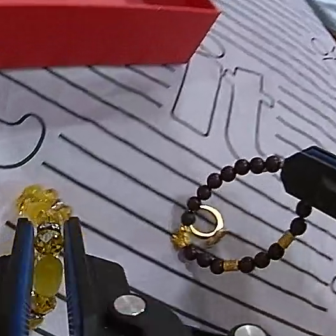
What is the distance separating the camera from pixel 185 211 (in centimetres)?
21.4

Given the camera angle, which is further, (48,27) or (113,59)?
(113,59)

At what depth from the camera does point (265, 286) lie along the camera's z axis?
22.0 centimetres

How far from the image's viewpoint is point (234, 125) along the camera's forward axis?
0.269m

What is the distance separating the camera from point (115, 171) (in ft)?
0.676

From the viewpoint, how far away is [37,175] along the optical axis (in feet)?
0.600

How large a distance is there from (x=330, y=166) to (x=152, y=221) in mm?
95

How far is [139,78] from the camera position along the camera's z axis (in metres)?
0.246

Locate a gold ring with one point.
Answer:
(208,223)

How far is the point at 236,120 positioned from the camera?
0.894ft

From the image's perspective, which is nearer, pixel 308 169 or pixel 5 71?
pixel 308 169

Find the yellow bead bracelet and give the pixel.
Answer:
(44,261)

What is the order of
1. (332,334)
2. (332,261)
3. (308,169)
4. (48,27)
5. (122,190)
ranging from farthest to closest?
1. (332,261)
2. (332,334)
3. (122,190)
4. (48,27)
5. (308,169)

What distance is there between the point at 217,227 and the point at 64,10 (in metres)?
0.140

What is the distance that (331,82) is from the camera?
0.374m

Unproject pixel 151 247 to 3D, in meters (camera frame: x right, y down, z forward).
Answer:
(-0.007, 0.040, 0.196)

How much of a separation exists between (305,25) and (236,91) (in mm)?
200

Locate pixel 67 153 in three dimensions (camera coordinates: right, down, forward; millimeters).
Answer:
(-52, -8, 196)

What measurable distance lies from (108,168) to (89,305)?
5.01 inches
